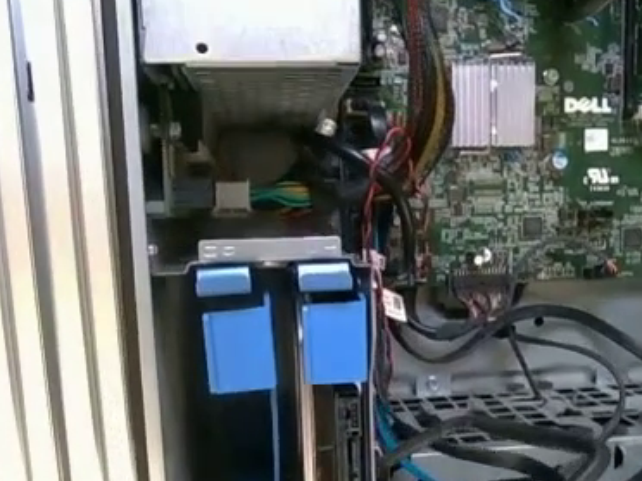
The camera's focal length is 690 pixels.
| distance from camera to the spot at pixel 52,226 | 353 mm |
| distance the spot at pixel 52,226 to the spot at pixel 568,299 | 278 mm |
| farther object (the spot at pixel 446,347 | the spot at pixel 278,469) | the spot at pixel 446,347 |
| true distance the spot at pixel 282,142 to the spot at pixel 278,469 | 162 mm |
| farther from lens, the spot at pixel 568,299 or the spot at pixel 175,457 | the spot at pixel 568,299 |
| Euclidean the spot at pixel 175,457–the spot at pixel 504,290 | 201 mm |
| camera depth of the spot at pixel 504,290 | 359 mm |
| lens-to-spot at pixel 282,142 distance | 343 mm |
